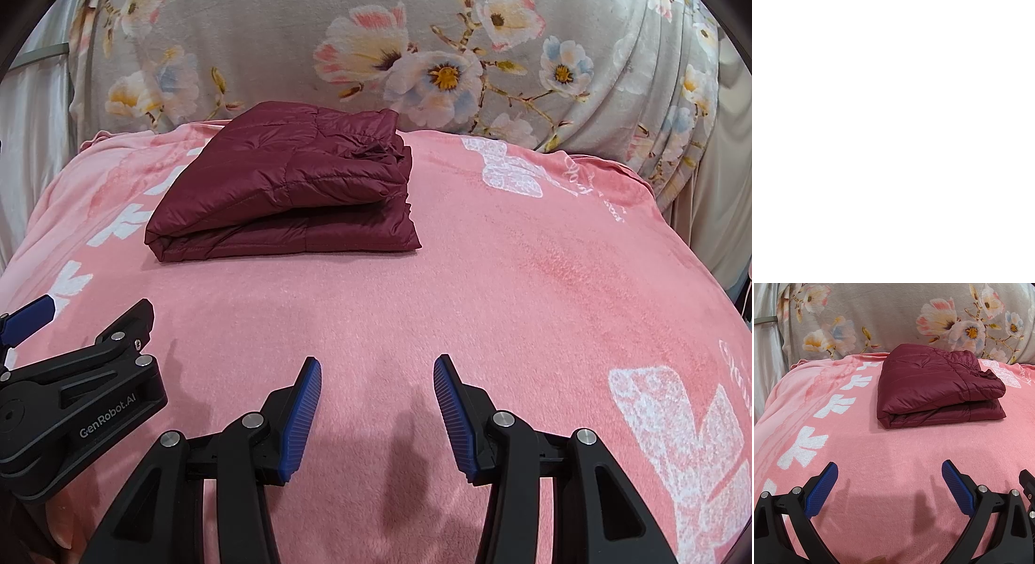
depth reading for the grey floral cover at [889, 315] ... 404 mm.
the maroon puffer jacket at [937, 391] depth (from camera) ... 189 mm.
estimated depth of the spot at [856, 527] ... 103 mm.
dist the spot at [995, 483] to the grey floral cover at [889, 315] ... 598 mm.
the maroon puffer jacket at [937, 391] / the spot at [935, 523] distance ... 174 mm.
